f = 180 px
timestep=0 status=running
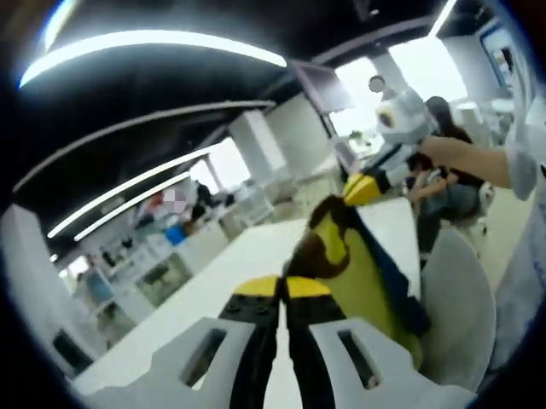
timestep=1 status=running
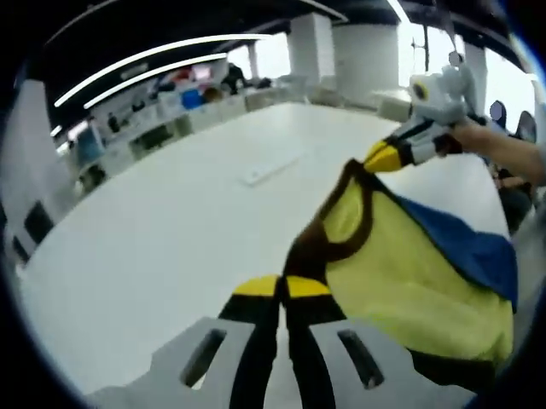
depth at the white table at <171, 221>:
29 centimetres
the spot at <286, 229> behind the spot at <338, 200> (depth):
7 centimetres
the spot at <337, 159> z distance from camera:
41 centimetres
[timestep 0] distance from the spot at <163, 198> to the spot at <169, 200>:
248 centimetres
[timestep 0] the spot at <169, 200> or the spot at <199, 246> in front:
the spot at <199, 246>
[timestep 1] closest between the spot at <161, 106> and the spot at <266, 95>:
the spot at <161, 106>
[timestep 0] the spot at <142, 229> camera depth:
497 centimetres
